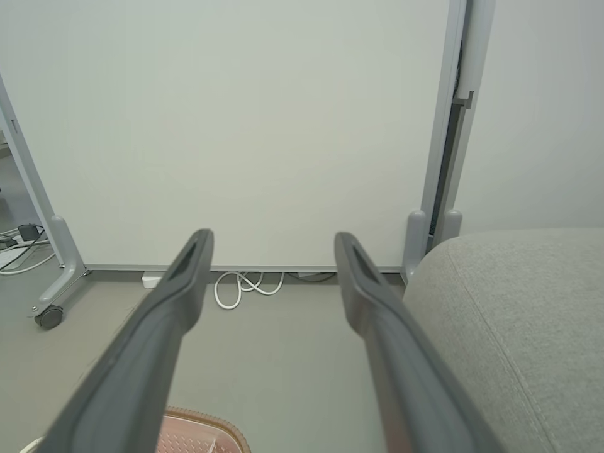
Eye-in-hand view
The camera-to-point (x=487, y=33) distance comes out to 57.3 cm.
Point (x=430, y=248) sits 80.9 cm from the camera.
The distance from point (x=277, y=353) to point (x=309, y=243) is 27.8 cm.
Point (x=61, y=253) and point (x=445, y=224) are 107.1 cm apart.
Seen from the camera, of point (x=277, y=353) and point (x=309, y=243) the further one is point (x=309, y=243).
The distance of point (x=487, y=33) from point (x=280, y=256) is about 64.6 cm.
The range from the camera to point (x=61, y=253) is 85.6 cm.
